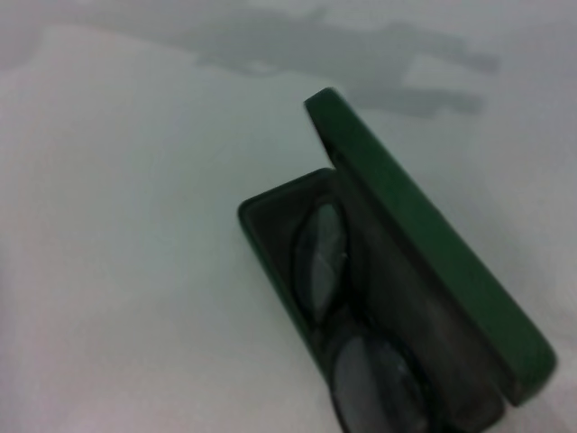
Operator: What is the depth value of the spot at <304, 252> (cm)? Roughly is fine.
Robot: The camera is 30 cm from the spot at <304, 252>.
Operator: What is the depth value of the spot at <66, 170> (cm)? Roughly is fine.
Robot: The camera is 34 cm from the spot at <66, 170>.
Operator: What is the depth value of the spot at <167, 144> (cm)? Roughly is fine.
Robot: The camera is 35 cm from the spot at <167, 144>.
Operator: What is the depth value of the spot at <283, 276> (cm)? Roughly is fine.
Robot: The camera is 29 cm from the spot at <283, 276>.
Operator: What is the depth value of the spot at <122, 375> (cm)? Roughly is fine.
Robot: The camera is 27 cm from the spot at <122, 375>.
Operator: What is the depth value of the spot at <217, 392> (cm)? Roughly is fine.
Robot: The camera is 27 cm from the spot at <217, 392>.
